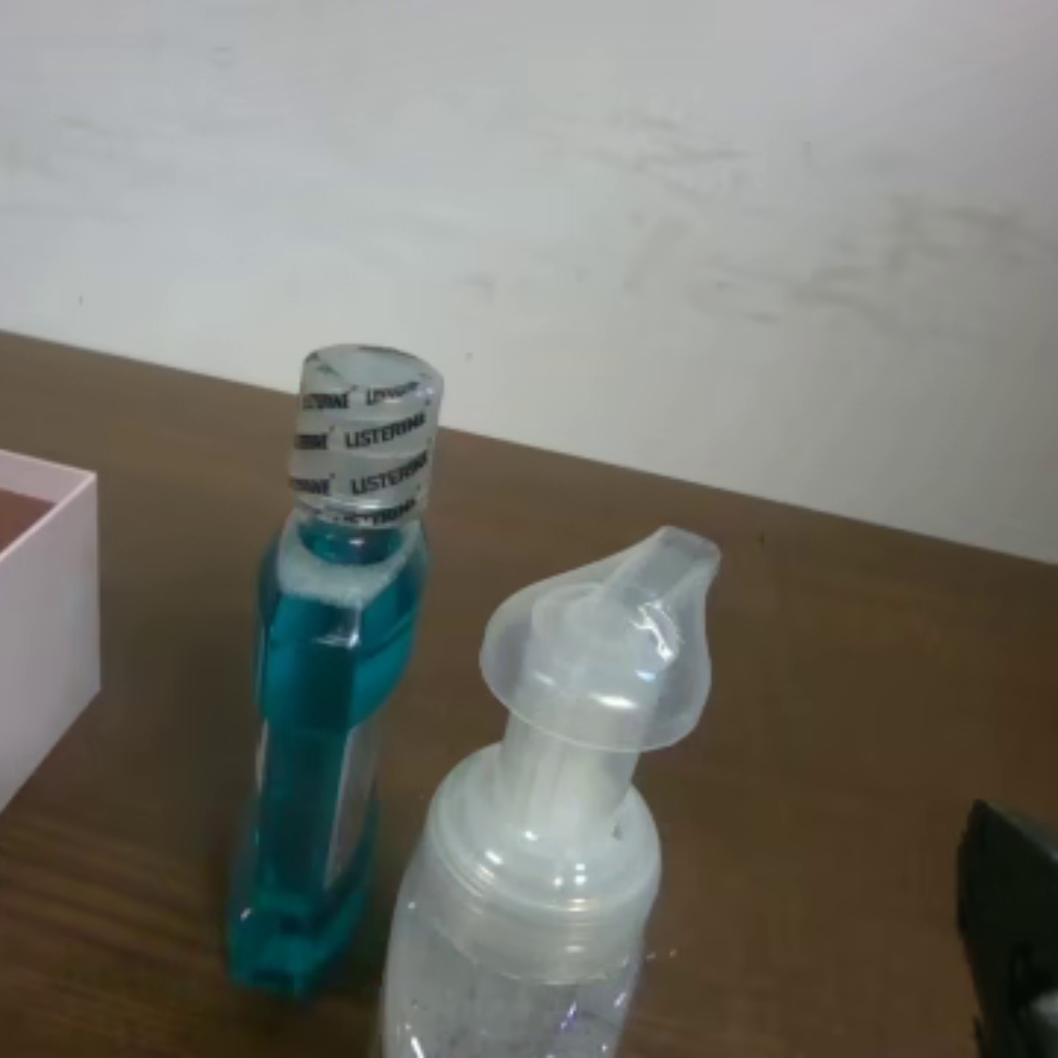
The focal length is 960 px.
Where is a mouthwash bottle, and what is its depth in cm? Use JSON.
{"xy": [348, 559], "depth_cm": 20.9}
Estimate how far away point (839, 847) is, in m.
0.350
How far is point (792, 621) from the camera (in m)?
0.486
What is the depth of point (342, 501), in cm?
20.7
